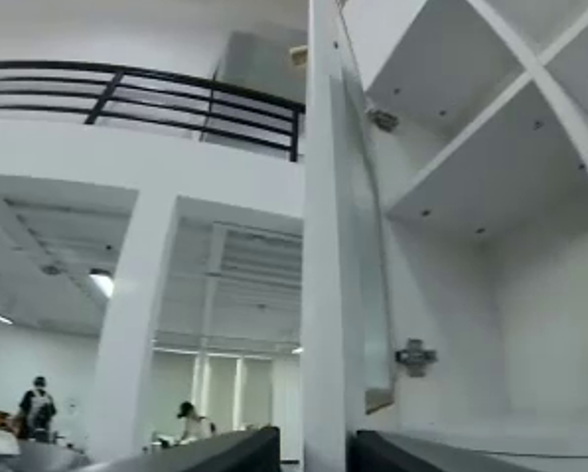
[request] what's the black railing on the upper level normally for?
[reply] keeping people from falling off the edge
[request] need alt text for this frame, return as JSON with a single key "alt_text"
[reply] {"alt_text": "Wrist camera view of an open white cabinet on the right, with a bright two-level room and people in the background on the left"}
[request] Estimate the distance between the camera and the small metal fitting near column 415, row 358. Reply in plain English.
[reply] The distance from the camera to the small metal fitting near column 415, row 358 comes out to 0.301 m.
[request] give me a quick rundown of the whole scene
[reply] The right side shows the inside of an empty-looking white cabinet with its door open, seen edge-on near the middle. On the left is a white room with an upper level behind a black railing, and a couple of people below in the background. Dark gripper fingers show along the bottom edge.
